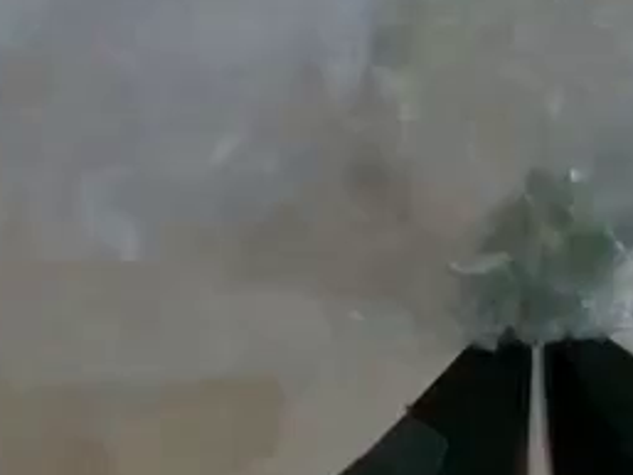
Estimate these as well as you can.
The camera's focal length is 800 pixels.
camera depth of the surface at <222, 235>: 6 inches.
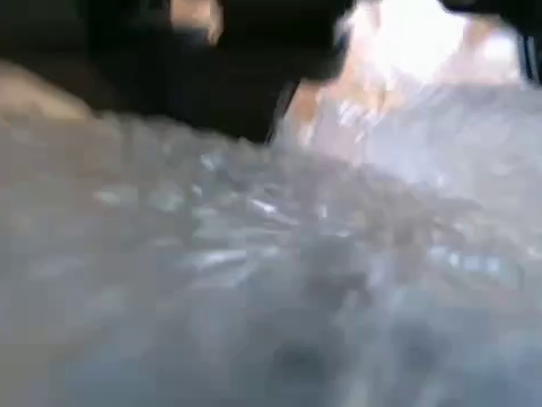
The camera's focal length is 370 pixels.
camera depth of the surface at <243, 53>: 3 inches.
